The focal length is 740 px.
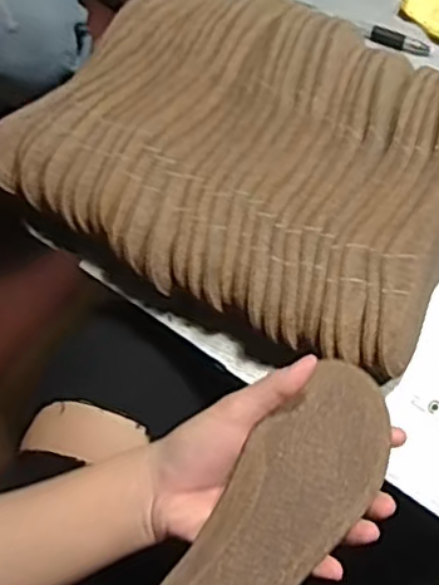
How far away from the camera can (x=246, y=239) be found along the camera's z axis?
0.52 meters

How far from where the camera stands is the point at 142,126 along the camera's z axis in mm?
559

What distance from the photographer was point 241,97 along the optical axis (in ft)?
1.80

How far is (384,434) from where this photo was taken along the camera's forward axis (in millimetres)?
441

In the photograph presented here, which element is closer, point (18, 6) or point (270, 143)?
point (270, 143)

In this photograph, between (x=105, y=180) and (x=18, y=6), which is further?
(x=18, y=6)

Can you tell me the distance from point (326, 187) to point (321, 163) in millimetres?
17

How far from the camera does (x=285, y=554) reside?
1.290ft

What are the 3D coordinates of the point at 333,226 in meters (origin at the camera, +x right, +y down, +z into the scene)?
(0.079, -0.045, 0.516)

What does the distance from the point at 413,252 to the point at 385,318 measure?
0.172 ft

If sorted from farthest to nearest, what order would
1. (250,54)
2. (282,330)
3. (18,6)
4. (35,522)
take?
(18,6) > (250,54) > (282,330) > (35,522)

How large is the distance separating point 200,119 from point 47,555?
314 mm

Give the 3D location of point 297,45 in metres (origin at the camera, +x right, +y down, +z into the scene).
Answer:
(0.057, -0.171, 0.547)

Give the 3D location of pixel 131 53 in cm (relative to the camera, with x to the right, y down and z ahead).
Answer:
(-6.4, -17.6, 59.6)

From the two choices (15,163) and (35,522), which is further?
(15,163)

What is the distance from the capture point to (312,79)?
1.763 feet

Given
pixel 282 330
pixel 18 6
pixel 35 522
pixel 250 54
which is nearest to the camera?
pixel 35 522

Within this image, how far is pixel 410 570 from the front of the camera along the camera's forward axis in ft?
1.85

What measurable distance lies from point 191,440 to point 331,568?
109 mm

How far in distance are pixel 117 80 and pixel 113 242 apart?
13.3cm

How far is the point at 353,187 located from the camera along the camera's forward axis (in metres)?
0.52

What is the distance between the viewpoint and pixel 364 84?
0.54 metres

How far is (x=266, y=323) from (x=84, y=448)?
16.8 centimetres
